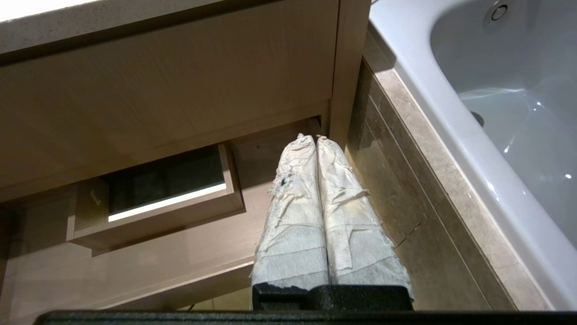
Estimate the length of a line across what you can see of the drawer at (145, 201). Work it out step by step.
Physical span ≈ 40.8 cm
Edge pixels: (67, 223), (236, 176)
Span in the image = √((236 - 67)² + (223 - 176)²) = 175 px
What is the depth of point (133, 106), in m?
0.533
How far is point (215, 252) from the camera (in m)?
0.743
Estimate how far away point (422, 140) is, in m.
0.511
